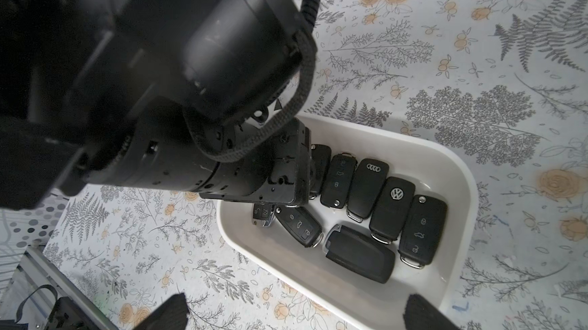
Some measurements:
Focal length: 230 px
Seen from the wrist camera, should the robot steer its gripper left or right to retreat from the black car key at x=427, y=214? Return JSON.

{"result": "left"}

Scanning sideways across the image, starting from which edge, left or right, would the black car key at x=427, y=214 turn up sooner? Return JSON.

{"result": "right"}

